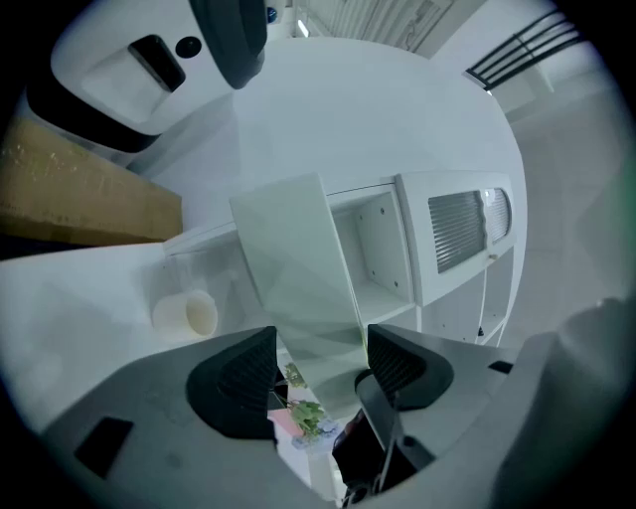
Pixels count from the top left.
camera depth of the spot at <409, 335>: 6 cm
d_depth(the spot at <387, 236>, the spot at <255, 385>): 28 cm
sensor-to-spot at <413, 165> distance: 52 cm
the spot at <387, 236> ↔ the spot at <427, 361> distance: 33 cm
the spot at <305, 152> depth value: 47 cm
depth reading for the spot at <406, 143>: 51 cm
